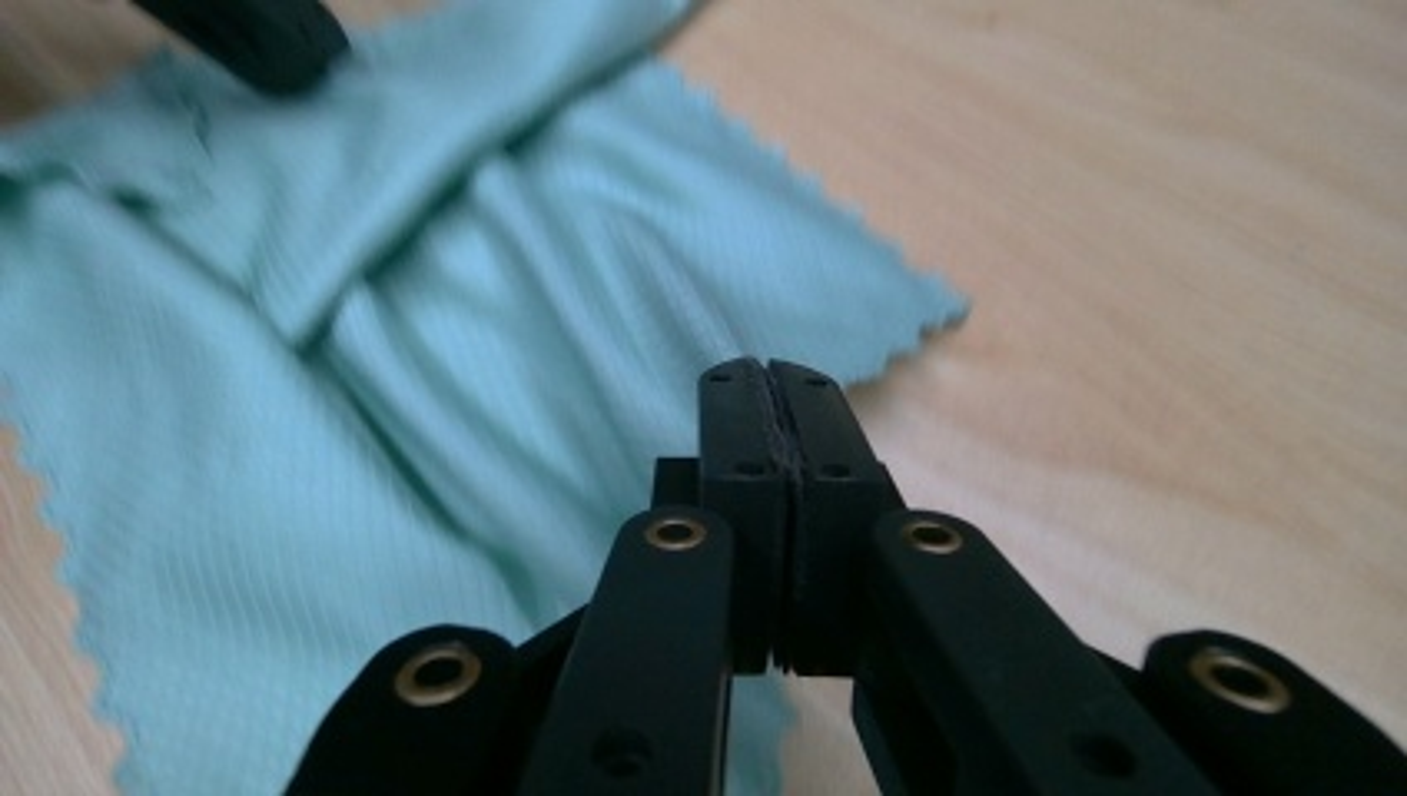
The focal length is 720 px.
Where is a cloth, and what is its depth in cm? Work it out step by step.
Position in the image: (379, 296)
Endpoints: (49, 520), (712, 110)
Apparent span = √((712 − 49)² + (520 − 110)²) = 780 px
Real span ≈ 16.9 cm
Distance = focal length × real span / apparent span = 720 × 16.9 / 780 = 15.6 cm
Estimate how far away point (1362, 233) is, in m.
0.178
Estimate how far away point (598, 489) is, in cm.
12.4
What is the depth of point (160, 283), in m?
0.156
